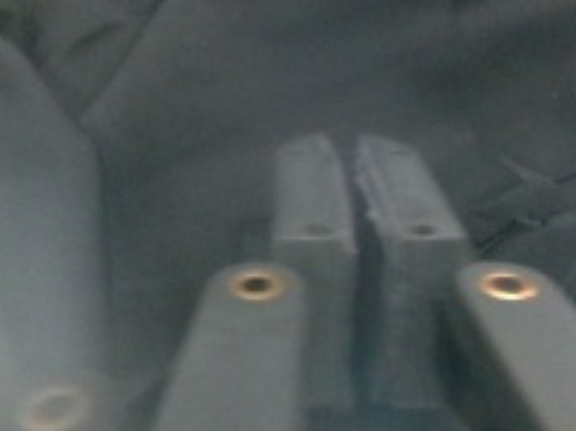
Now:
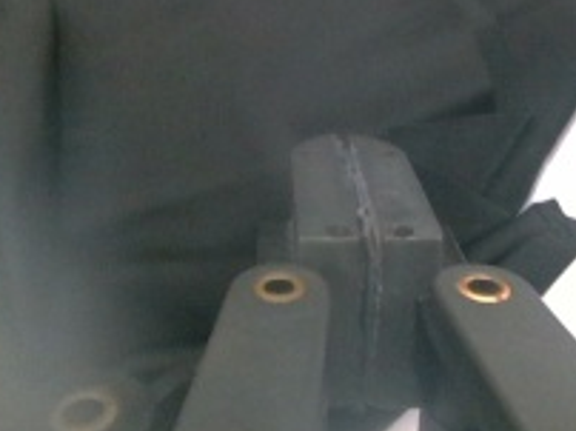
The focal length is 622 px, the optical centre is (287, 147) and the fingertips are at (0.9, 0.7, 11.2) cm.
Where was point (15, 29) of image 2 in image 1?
[49, 161]
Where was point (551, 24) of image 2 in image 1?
out of view
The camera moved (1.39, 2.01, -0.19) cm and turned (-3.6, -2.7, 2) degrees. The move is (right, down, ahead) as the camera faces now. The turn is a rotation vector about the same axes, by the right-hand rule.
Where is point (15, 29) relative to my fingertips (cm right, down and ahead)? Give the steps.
In image 1: (49, 161)
Lens distortion: small
Corrected for the turn = (49, 161) rotated by (3.6, 2.7, -2) degrees = (82, 130)
Disparity in y = 130 − 29 = 101 px
Pixels from centre = 130 − 147 = -17 px
Depth = (focal length × move down − pixels from centre × move ahead) ÷ disparity = (622 × 2.01 − (-17) × (-0.19)) ÷ 101 = (1250.22 − 3.23) ÷ 101 = 1246.99 ÷ 101 = 12.3 cm
Right of the camera = (x − centre x) × depth ÷ focal length = (15 − 287) × 12.3 ÷ 622 = -5.4 cm
Down from the camera = (y − centre y) × depth ÷ focal length = (29 − 147) × 12.3 ÷ 622 = -2.3 cm
From the fingertips = (right, down, depth) − fingertips = (-5.4, -2.3, 12.3) − (0.9, 0.7, 11.2) = (-6.3, -3.0, 1.1) cm
Between the fingers? no
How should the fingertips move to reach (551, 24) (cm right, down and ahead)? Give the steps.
In image 1: out of view, so can't triangulate
Depth ≈ 12.4 cm
Right of the camera = (x − centre x) × depth ÷ focal length = (551 − 287) × 12.4 ÷ 622 = 5.3 cm
Down from the camera = (y − centre y) × depth ÷ focal length = (24 − 147) × 12.4 ÷ 622 = -2.5 cm
From the fingertips = (right, down, depth) − fingertips = (5.3, -2.5, 12.4) − (0.9, 0.7, 11.2) = (4.4, -3.2, 1.2) cm
Between the fingers? no
